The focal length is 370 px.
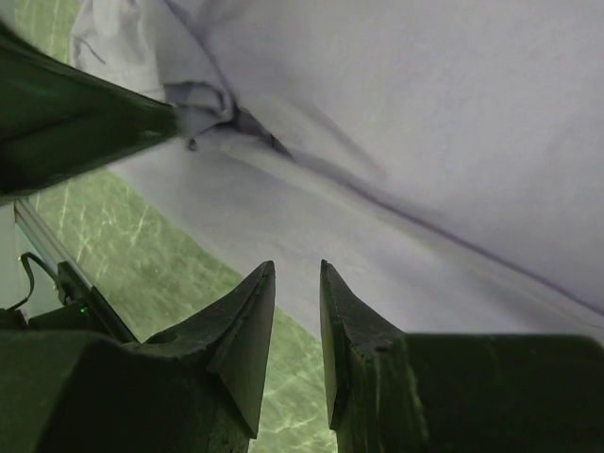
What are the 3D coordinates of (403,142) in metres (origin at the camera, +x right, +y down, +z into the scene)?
(0.045, -0.039, 0.178)

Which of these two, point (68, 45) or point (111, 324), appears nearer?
point (68, 45)

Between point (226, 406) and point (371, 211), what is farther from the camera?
point (371, 211)

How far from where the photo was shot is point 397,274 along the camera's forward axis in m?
0.195

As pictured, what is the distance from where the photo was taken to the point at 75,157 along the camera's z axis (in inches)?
6.15

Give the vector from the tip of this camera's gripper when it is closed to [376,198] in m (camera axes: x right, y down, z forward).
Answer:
(0.040, -0.032, 0.043)

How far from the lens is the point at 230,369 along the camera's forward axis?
0.249 feet

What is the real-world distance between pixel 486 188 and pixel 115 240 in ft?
1.253

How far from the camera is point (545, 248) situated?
15.1 cm

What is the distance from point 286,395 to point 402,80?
0.752 ft

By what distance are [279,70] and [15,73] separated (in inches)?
4.87

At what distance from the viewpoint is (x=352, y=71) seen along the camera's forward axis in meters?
0.186

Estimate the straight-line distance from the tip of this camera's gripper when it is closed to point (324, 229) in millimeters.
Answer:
72

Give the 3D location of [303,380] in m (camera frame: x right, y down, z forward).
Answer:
(-0.004, 0.110, 0.261)

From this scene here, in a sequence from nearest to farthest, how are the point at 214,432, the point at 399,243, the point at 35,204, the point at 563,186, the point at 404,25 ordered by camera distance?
the point at 214,432, the point at 563,186, the point at 404,25, the point at 399,243, the point at 35,204

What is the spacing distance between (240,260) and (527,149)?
0.194 meters

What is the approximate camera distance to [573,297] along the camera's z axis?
0.148 m

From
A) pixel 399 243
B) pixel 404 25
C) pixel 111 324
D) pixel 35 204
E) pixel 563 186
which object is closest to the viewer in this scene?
pixel 563 186

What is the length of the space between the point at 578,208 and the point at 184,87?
8.42 inches

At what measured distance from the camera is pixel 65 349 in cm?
3.3

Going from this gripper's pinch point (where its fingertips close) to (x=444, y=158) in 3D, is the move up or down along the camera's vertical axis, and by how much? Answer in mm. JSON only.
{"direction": "up", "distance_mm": 49}

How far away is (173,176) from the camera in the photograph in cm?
30.5

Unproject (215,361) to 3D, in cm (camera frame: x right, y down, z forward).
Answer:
(-1.6, 2.4, 6.5)

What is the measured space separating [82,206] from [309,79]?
0.370 metres

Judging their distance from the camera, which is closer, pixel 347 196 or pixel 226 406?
pixel 226 406

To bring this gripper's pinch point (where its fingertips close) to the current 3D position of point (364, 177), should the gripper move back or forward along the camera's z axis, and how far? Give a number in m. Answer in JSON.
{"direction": "forward", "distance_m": 0.045}

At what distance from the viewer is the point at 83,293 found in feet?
1.565
